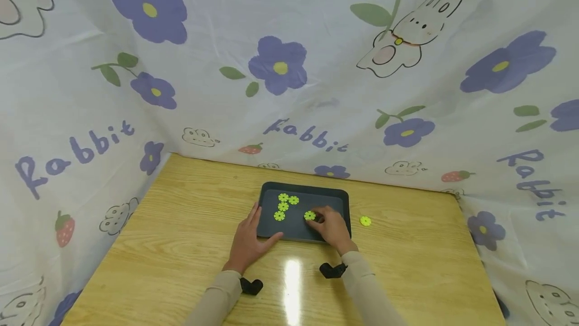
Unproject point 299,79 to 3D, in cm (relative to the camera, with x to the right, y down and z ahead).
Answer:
(0.6, -17.6, 42.3)

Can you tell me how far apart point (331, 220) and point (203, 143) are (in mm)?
450

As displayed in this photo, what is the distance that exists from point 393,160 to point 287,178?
33.0 centimetres

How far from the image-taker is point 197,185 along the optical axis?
69.4 centimetres

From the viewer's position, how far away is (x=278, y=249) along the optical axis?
1.951 ft

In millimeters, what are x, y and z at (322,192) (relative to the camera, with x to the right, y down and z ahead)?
(83, 104, 713)

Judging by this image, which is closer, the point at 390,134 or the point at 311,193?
the point at 390,134

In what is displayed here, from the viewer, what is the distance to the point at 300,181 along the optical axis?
28.56 inches

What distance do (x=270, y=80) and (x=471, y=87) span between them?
1.261ft

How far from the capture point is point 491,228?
60.9 cm

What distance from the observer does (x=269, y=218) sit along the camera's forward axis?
2.115ft

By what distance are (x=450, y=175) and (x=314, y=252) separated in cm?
47.2

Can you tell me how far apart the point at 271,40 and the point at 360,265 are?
0.503m

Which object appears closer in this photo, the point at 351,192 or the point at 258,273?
the point at 258,273

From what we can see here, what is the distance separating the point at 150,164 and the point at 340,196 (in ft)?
1.945

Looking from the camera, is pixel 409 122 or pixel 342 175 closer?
pixel 409 122

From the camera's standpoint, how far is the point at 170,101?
53.3cm

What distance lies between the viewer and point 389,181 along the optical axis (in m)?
0.726

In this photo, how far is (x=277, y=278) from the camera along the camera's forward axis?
0.548 m

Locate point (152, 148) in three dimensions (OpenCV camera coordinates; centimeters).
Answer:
(-43.0, -4.6, 65.9)

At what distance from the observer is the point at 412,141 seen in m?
0.558
